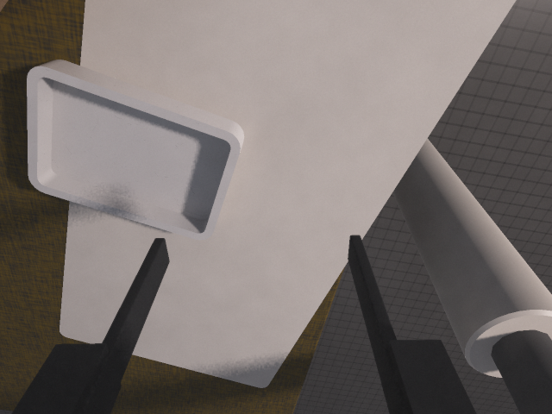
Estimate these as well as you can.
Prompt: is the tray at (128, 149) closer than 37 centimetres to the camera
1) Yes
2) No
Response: 1)

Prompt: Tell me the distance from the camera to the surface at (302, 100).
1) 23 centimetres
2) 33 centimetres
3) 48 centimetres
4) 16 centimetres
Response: 1)

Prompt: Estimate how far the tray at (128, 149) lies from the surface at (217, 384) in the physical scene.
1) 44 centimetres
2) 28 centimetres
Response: 2)

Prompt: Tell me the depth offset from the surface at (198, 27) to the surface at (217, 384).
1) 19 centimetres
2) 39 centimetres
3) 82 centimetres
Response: 1)

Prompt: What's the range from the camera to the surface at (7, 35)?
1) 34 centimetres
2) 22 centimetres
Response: 2)

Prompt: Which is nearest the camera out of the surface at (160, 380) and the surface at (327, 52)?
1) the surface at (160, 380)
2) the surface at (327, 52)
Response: 2)

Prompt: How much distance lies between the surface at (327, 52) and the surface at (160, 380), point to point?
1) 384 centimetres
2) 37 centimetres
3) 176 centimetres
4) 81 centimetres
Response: 2)

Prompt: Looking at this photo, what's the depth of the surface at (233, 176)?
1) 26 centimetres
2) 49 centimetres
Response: 1)

